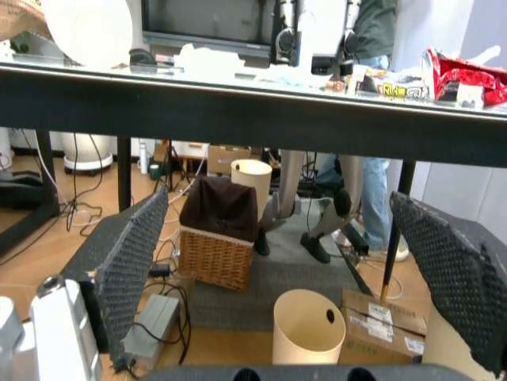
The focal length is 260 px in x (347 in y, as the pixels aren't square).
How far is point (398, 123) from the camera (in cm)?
27.2
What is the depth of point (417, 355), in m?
0.809
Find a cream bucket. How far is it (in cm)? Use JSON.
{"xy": [308, 327], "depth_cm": 91.9}
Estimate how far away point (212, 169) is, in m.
2.281
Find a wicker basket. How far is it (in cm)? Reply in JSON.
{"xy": [215, 252], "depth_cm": 107.2}
